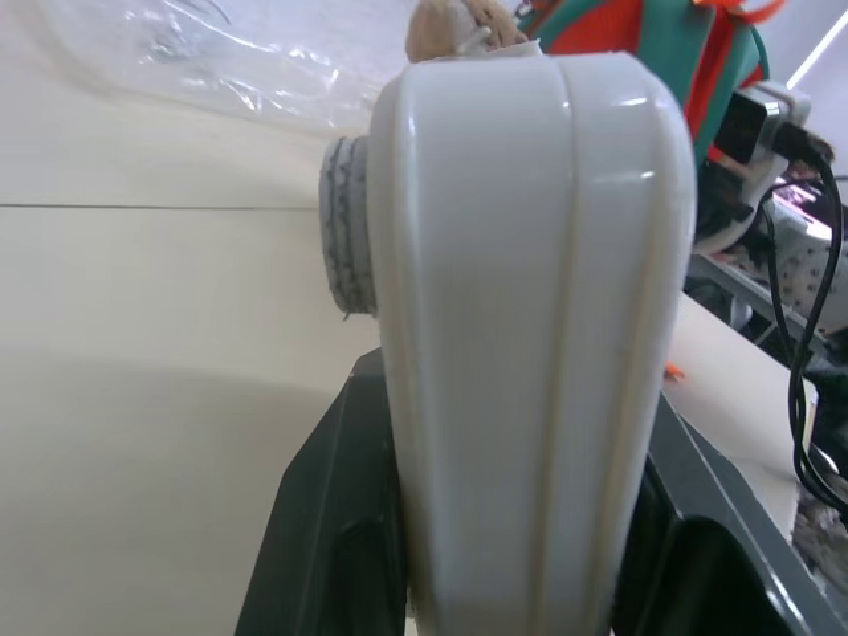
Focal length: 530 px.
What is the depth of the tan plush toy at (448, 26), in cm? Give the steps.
Real span ≈ 7.5 cm
Edge pixels: (409, 32), (511, 19)
Span in pixels = √((511 − 409)² + (32 − 19)²) = 103 px
Distance from the camera = focal length × real span / span in pixels = 530 × 7.5 / 103 = 38.6 cm
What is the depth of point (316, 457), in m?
0.064
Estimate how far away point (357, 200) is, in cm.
6.2
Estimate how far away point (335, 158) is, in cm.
6.3
